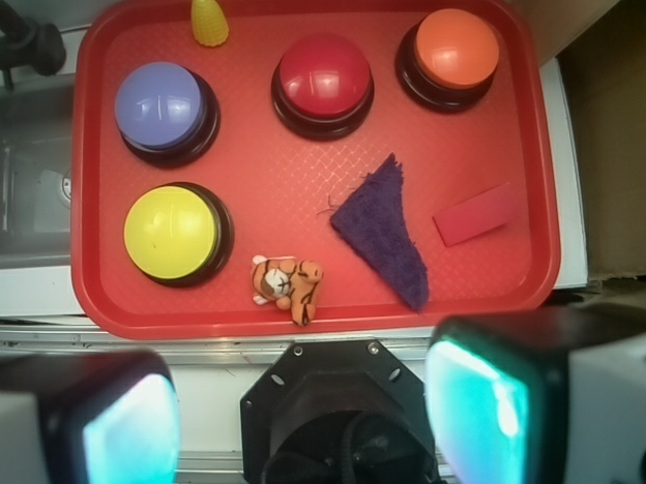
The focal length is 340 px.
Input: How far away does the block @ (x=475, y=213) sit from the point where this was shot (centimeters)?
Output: 28.5 centimeters.
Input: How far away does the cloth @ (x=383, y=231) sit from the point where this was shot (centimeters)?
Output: 27.3 centimeters.
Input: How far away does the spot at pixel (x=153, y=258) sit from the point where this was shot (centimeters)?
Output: 24.4 centimeters.
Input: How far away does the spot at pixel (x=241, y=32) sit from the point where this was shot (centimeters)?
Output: 29.4 centimeters.
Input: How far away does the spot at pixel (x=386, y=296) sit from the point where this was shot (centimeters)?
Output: 28.8 centimeters.
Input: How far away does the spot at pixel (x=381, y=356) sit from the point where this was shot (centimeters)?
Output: 26.5 centimeters.
